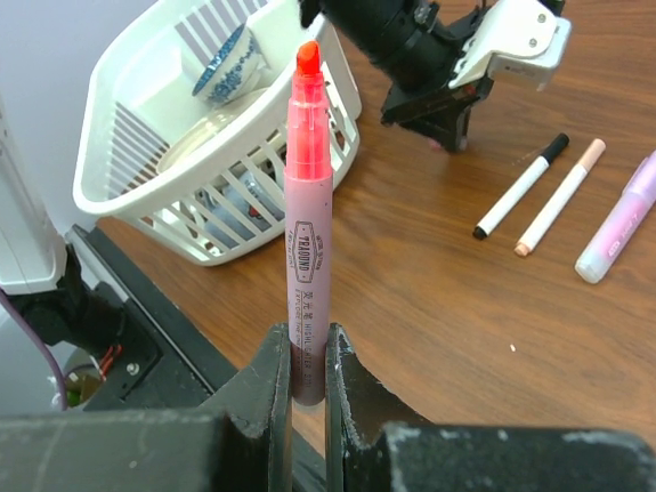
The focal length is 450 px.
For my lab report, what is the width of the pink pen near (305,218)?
1.1 cm
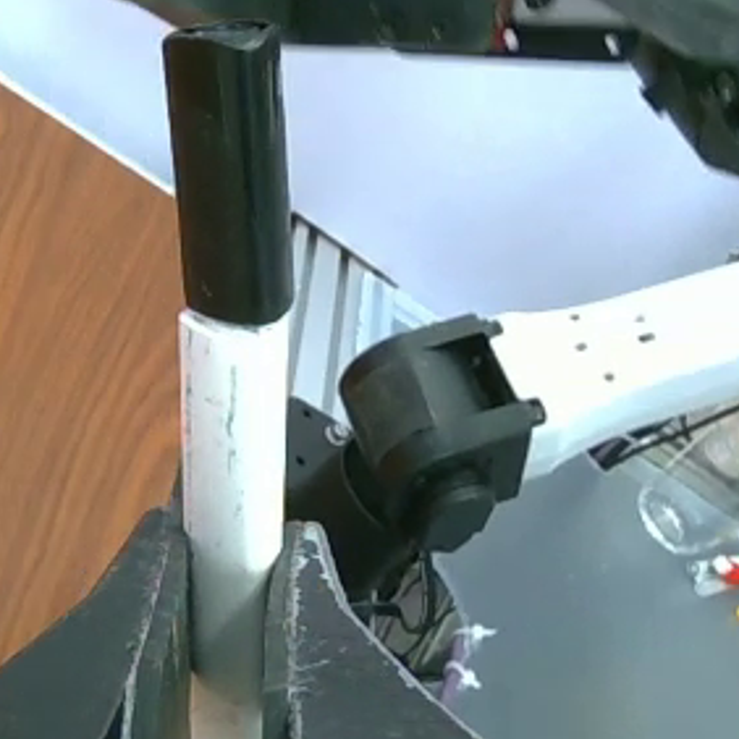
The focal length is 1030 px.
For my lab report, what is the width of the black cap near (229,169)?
1.2 cm
